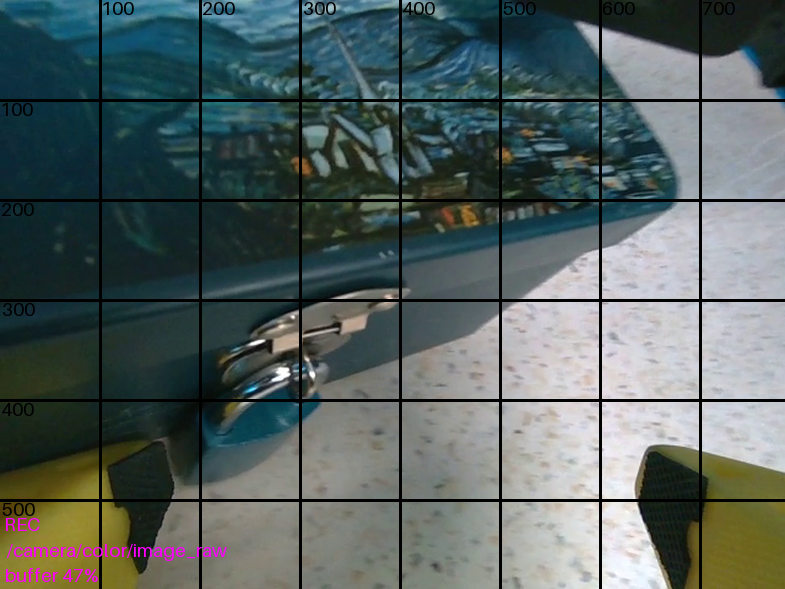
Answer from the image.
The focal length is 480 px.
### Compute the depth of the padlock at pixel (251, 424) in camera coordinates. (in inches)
3.5

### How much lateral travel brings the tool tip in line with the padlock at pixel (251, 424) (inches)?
left 1.1

